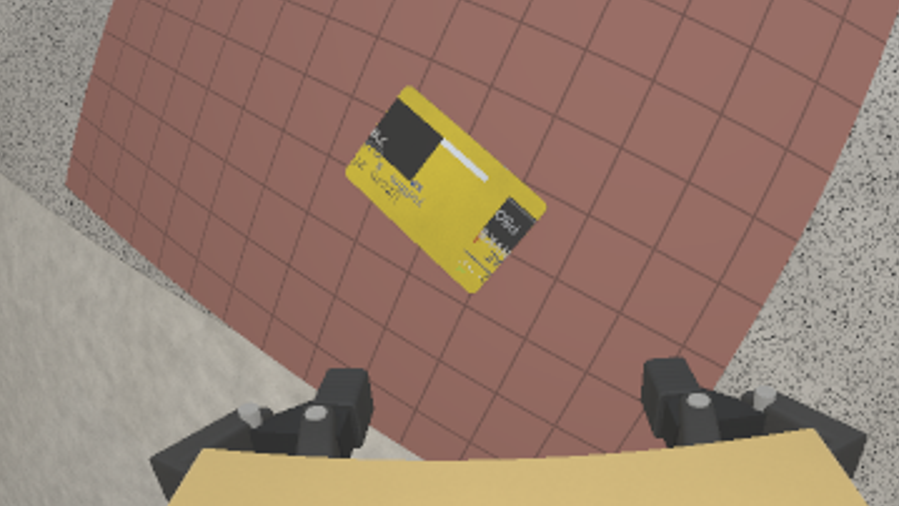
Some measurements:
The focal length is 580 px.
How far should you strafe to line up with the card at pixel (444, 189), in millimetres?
Compared with the fingertips, the card at pixel (444, 189) sits off to the side by 25 millimetres to the left.
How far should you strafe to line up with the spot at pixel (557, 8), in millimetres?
Compared with the fingertips, the spot at pixel (557, 8) sits off to the side by 24 millimetres to the right.
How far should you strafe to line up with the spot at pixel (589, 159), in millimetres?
Compared with the fingertips, the spot at pixel (589, 159) sits off to the side by 37 millimetres to the right.
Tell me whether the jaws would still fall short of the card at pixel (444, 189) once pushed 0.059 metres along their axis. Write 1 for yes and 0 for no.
1
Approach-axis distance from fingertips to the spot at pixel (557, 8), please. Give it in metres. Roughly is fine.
The remaining forward travel before the fingers are even with the spot at pixel (557, 8) is 0.14 metres.
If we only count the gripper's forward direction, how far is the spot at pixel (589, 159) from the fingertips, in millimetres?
Along the gripper's pointing direction, the spot at pixel (589, 159) lies ahead of the fingertips by 125 millimetres.
